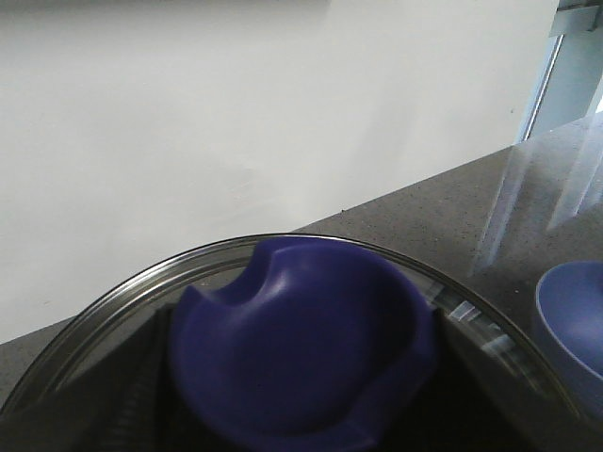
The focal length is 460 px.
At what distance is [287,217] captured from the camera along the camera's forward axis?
0.523 m

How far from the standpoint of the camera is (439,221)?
56.7cm

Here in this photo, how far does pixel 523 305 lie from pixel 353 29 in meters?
0.315

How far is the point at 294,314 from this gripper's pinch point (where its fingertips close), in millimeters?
6

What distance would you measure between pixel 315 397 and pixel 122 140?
12.21 inches

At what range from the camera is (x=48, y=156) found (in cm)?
33.8

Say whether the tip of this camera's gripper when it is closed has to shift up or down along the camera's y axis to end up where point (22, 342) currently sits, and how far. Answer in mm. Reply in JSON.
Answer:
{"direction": "down", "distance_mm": 80}

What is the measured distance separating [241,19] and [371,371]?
1.086 ft

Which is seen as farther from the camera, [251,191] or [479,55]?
[479,55]

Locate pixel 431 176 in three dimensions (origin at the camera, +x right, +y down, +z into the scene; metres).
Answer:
(0.182, -0.043, 0.655)

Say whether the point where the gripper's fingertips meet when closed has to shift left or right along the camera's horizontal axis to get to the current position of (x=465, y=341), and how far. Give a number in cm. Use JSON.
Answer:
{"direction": "right", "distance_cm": 3.5}

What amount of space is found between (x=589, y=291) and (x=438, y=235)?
0.167m

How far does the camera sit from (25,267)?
14.62 inches

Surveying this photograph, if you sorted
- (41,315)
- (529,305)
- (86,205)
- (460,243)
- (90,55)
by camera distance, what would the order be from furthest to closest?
(460,243) > (529,305) > (41,315) > (86,205) > (90,55)

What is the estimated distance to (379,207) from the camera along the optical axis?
584 millimetres

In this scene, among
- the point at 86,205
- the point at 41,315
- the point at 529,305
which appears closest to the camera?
the point at 86,205

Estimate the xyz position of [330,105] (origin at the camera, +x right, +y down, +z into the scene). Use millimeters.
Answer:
(29, -104, 475)

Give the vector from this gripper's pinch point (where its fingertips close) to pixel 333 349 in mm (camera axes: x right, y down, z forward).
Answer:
(8, 1, -4)

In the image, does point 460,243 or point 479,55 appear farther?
point 479,55

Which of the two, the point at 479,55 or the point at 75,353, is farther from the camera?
the point at 479,55

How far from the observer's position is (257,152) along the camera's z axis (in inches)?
17.67

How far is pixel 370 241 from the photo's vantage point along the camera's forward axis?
1.729ft

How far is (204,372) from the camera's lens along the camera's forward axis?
0.100 meters

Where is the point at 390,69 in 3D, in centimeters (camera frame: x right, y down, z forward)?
(9.5, -14.8, 50.0)

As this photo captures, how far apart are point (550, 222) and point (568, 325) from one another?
200 mm

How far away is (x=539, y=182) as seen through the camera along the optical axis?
65.9cm

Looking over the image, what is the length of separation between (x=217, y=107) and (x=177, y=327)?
319 millimetres
